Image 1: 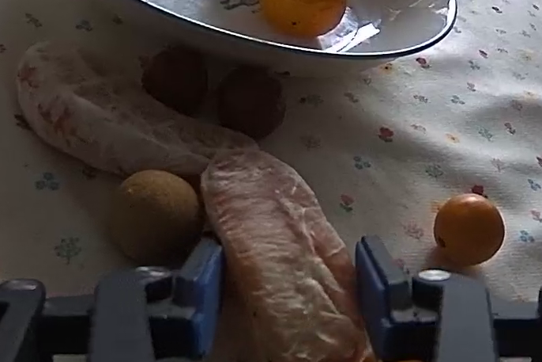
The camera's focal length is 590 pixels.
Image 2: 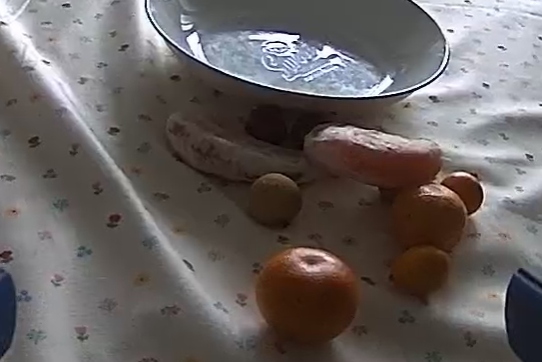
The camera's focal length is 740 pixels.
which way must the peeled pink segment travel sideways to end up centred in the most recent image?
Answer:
left
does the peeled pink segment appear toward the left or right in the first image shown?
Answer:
left
